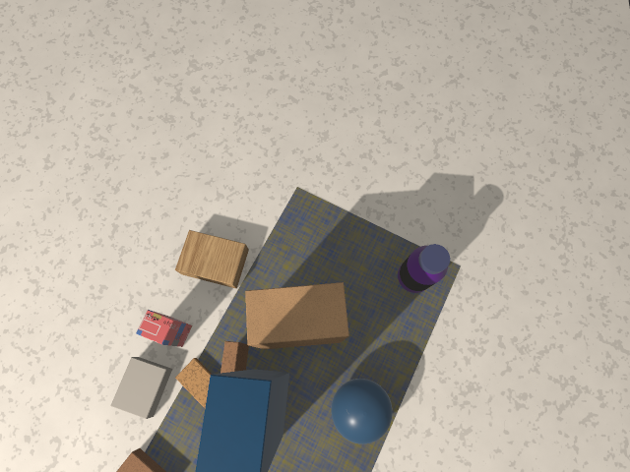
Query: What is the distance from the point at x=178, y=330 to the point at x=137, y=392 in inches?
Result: Roughly 3.3 inches
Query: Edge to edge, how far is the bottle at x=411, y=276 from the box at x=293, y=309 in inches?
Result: Roughly 3.3 inches
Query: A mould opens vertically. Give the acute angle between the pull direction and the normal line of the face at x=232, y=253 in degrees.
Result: Roughly 0°
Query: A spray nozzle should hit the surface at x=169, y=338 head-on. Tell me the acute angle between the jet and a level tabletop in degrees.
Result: Roughly 1°
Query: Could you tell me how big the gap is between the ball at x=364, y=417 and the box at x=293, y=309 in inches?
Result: Roughly 1.7 inches
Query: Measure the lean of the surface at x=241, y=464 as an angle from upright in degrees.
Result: Roughly 90°
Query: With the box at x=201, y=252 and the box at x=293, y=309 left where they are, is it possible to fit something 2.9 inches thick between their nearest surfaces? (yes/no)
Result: No
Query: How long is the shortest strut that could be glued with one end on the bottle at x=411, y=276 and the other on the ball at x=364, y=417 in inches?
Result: Roughly 4.7 inches
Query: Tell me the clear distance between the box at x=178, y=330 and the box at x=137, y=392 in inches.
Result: Roughly 1.1 inches
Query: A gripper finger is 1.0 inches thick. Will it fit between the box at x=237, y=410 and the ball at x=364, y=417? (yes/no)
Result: Yes
